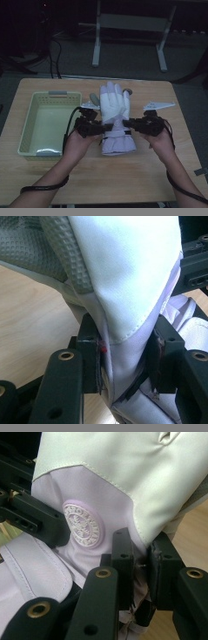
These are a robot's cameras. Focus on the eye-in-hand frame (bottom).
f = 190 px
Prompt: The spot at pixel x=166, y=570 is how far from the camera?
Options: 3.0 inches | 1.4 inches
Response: 3.0 inches

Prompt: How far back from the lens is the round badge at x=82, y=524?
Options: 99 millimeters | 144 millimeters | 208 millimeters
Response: 99 millimeters

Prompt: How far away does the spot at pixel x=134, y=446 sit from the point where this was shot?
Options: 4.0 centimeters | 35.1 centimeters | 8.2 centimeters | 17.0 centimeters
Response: 8.2 centimeters

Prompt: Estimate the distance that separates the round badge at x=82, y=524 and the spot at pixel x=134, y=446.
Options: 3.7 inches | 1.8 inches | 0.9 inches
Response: 1.8 inches

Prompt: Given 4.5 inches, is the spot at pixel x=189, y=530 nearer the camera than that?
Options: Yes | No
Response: No

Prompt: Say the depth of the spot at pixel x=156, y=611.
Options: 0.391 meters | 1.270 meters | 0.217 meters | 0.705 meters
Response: 0.217 meters

